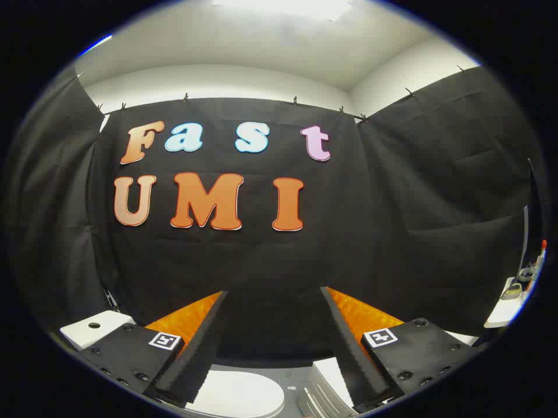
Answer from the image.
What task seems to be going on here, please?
No clear task; the open gripper isn't holding anything.

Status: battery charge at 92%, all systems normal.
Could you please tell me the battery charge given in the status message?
92%

What is the distance between the camera and pixel (250, 139) (meters)?
About 1.138 meters.

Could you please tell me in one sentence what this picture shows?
A wide-angle view past two gripper fingers shows a room hung with black cloth, with large letters spelling "Fast UMI" on it.

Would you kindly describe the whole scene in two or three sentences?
Black cloth hangs around a room with pale walls and a lit ceiling, and colourful letters reading "Fast UMI" are fixed to it in two rows. Two gripper fingers with orange parts and black-and-white square markers reach in from the bottom. A white oval shape lies between them, and a few small items sit on a white surface at the right edge.

